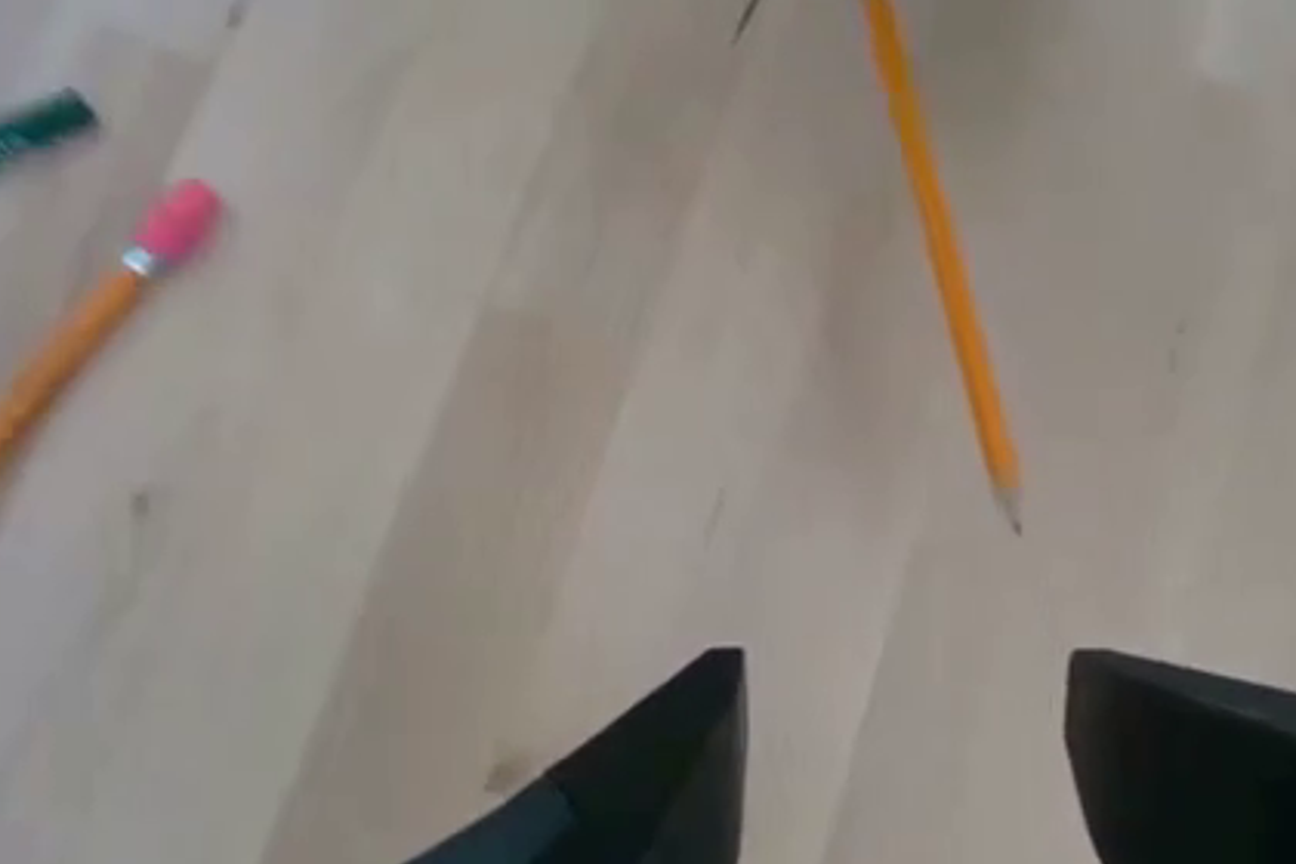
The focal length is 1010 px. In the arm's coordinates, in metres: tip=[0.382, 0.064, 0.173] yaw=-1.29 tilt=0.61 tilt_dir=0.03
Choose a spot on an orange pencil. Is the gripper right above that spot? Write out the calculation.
Orange pencil: at (174, 229)
Spot straight below the gripper: (723, 753)
Gap right in the picture ≈ -0.156 m
Gap up in the picture ≈ 0.140 m
Picture right, in the arm's axes = (cos(yaw), sin(yaw)) = (cos(-1.29), sin(-1.29)) = (0.277, -0.961)
Picture up, in the arm's axes = (-sin(yaw), cos(yaw)) = (0.961, 0.277)
Move = gap right × picture right + gap up × picture up = -0.156 × (0.277, -0.961) + 0.140 × (0.961, 0.277) = (0.091, 0.189) m
Target = tip + move = (0.382, 0.064) + (0.091, 0.189) = (0.473, 0.253) m
Length of the move = √(0.091² + 0.189²) = 0.210 m
Lined up (within 0.02 m)? 0.210 ≥ 0.02, so no
